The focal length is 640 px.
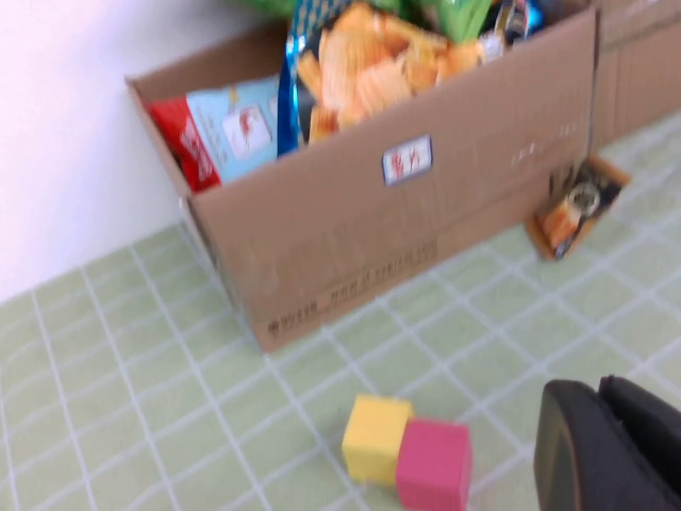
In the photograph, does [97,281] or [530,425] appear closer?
[530,425]

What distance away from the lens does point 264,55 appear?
0.567 metres

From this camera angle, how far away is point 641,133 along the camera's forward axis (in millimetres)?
594

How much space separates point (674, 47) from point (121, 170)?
0.489 m

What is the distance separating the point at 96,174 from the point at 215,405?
0.251 metres

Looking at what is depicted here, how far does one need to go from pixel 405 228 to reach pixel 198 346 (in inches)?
7.51

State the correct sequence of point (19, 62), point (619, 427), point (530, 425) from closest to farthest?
1. point (619, 427)
2. point (530, 425)
3. point (19, 62)

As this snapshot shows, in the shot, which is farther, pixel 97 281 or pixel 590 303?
pixel 97 281

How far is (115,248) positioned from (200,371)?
20.3 centimetres

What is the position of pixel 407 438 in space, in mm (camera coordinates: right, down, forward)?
(41, 101, 375)

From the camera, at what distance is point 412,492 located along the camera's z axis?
365 mm

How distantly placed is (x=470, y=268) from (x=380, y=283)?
0.246 feet

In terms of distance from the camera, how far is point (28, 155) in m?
0.546

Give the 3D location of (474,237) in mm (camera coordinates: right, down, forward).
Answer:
(111, -21, 521)

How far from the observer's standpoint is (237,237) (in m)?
0.411

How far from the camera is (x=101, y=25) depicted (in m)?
0.513

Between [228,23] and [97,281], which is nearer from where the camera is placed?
[228,23]

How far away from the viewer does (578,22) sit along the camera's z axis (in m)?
0.445

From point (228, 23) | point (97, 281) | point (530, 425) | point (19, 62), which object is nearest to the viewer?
point (530, 425)

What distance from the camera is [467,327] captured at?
471 millimetres

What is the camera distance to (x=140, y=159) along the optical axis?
23.30 inches

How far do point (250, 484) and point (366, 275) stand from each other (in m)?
0.171

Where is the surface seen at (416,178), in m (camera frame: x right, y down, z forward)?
(0.056, -0.061, 0.452)
